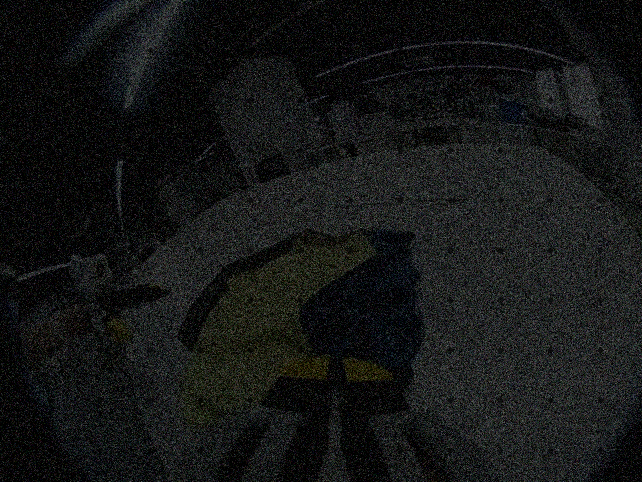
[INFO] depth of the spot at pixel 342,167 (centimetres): 84.8
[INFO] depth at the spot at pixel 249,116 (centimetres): 226.8
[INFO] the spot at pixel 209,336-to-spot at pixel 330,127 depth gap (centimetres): 191.3
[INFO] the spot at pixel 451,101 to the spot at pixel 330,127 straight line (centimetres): 403.2
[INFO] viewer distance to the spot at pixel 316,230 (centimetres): 41.1
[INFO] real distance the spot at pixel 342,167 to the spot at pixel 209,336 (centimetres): 81.9
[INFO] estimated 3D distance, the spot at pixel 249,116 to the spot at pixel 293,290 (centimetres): 299.4
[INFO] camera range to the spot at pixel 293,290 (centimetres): 25.8
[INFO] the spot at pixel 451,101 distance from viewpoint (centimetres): 354.3
